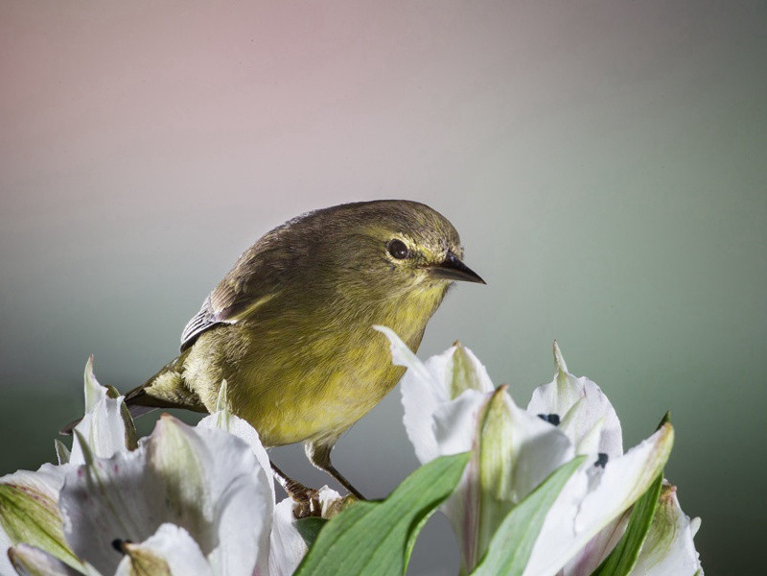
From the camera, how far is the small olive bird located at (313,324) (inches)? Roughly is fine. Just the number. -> 11
